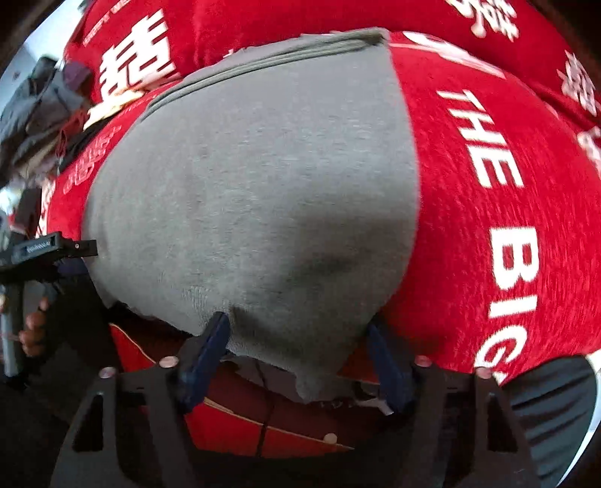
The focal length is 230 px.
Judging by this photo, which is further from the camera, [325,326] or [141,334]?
[141,334]

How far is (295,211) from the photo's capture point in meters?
0.116

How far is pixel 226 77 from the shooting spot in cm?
20.7

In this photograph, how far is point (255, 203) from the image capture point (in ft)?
0.409

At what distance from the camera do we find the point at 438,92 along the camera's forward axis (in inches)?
4.69

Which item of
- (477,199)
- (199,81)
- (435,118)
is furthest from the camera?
(199,81)

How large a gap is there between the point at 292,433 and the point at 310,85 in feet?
1.039

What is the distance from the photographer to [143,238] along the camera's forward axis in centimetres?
16.1

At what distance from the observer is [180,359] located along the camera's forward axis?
0.074 meters

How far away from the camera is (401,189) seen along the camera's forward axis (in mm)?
100

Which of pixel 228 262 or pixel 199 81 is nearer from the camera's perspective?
pixel 228 262

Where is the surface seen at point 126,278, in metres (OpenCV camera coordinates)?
(-0.160, 0.022, 0.176)

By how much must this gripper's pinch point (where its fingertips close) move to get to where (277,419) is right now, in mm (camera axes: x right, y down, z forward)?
(-19, 126, 58)

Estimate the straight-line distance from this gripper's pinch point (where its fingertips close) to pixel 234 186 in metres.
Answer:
0.088

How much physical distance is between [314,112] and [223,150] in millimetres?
69

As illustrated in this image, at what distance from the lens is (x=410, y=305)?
9.3cm

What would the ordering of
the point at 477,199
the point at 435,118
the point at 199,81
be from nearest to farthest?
the point at 477,199, the point at 435,118, the point at 199,81

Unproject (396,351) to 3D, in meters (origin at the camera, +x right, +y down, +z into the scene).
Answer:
(0.038, 0.037, 0.077)

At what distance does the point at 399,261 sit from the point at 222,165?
0.407ft

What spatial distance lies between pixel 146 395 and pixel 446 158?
0.170 meters

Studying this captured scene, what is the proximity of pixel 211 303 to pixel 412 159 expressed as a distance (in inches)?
5.41

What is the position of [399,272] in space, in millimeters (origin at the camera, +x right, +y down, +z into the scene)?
(47, 7, 96)

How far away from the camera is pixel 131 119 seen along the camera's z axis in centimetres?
35.5

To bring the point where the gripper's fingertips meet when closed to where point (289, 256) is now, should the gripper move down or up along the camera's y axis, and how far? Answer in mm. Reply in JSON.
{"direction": "up", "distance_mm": 36}

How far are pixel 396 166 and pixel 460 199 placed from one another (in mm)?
38

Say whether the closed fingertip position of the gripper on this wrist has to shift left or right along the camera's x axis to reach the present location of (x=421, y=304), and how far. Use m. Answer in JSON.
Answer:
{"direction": "right", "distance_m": 0.055}

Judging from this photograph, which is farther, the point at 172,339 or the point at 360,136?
the point at 172,339
